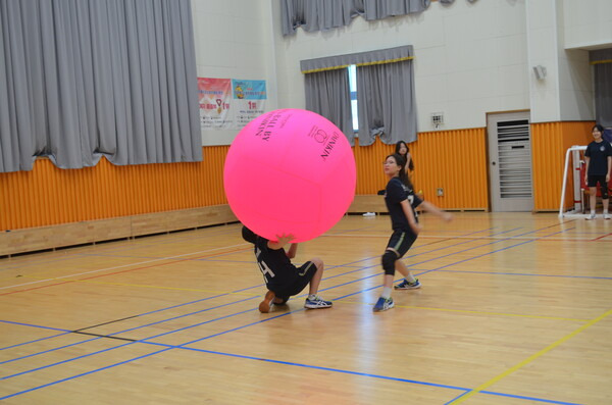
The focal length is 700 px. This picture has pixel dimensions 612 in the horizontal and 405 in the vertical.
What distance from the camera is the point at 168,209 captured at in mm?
15344

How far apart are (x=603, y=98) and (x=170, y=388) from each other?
13.0 meters

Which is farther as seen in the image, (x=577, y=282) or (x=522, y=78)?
(x=522, y=78)

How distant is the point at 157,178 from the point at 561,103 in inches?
336

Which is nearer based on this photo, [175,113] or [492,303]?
[492,303]

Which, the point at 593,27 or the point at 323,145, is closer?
the point at 323,145

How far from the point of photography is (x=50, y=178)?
1310 centimetres

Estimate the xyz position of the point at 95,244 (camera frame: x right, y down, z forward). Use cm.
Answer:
(-416, 83, 1377)

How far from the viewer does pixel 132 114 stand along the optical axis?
570 inches

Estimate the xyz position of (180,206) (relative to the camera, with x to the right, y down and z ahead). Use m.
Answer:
(-2.82, 0.09, 15.57)

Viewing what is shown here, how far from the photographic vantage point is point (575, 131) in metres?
14.4

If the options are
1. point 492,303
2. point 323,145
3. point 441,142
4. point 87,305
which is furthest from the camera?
point 441,142

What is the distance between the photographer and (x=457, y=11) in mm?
15242

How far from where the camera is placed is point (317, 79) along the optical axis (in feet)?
56.5

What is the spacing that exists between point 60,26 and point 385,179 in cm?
785

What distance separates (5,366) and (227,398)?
1.99 m

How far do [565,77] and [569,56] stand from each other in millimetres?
452

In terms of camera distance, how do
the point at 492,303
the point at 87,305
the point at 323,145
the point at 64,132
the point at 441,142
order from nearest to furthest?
the point at 323,145 < the point at 492,303 < the point at 87,305 < the point at 64,132 < the point at 441,142

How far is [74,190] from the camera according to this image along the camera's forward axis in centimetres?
1353

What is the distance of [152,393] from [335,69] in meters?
13.5

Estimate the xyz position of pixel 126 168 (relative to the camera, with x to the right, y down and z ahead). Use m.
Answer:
(-3.72, -0.70, 14.48)

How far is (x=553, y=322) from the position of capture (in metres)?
5.37

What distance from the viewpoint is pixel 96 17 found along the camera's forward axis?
13734 millimetres
